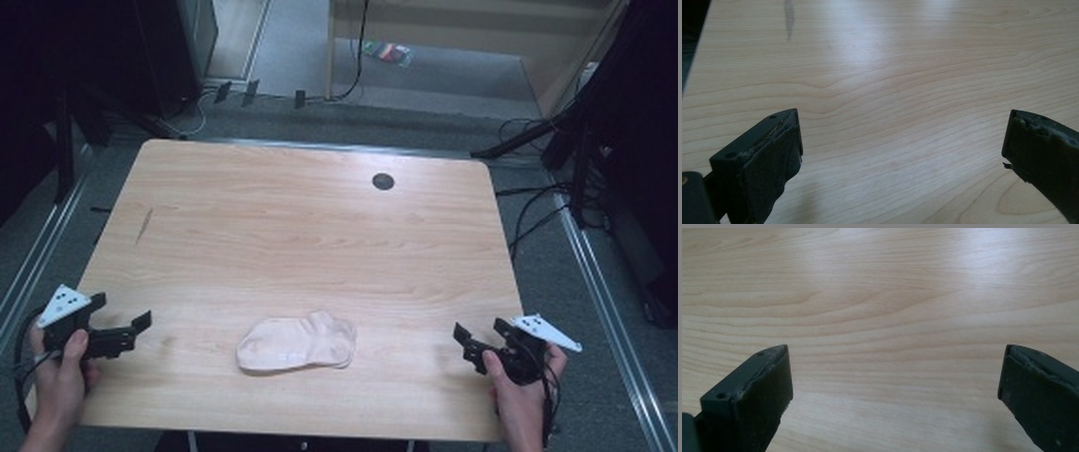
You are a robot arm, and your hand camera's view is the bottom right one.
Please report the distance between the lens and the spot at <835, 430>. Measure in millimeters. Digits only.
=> 126
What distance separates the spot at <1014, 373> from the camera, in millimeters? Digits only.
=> 84
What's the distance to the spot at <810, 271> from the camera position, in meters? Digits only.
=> 0.222
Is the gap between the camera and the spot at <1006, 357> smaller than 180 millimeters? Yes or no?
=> yes
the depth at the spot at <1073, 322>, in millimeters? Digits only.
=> 135
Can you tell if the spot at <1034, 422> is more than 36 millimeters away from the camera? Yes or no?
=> yes
